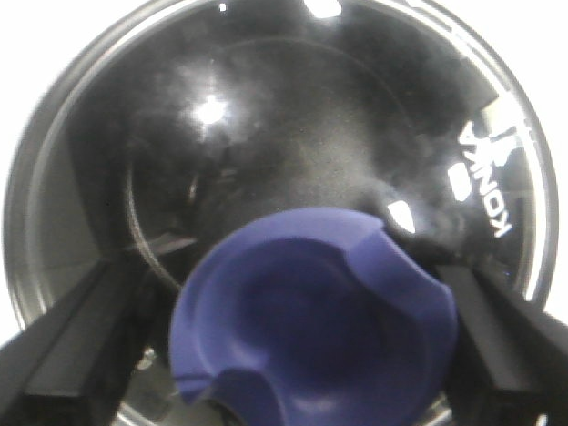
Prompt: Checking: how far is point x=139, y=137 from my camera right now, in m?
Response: 0.177 m.

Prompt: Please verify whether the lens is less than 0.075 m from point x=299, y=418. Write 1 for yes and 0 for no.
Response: 0

